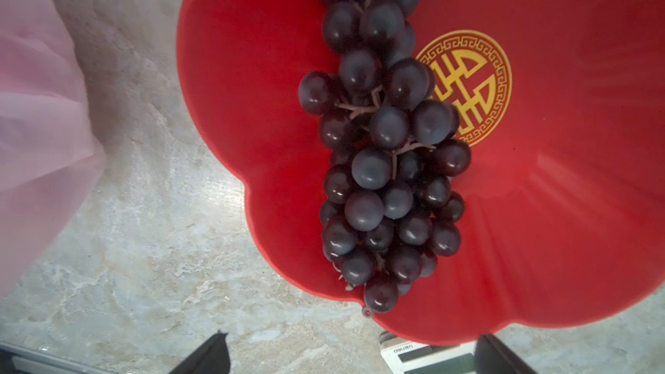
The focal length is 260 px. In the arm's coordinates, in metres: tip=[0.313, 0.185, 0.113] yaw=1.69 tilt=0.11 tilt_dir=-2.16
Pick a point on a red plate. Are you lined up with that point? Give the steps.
Red plate: at (584, 169)
Going straight down, the gripper lands at: (356, 274)
Gap right in the image ≈ 0.127 m
Gap up in the image ≈ 0.041 m
Image right, in the arm's axes = (cos(yaw), sin(yaw)) = (cos(1.69), sin(1.69)) = (-0.119, 0.993)
Image up, in the arm's axes = (-sin(yaw), cos(yaw)) = (-0.993, -0.119)
Move = gap right × image right + gap up × image up = 0.127 × (-0.119, 0.993) + 0.041 × (-0.993, -0.119) = (-0.056, 0.121) m
New position = tip + move = (0.313, 0.185) + (-0.056, 0.121) = (0.257, 0.306) m
Length of the move = √((-0.056)² + 0.121²) = 0.133 m
Lined up (within 0.02 m)? 0.133 ≥ 0.02, so no
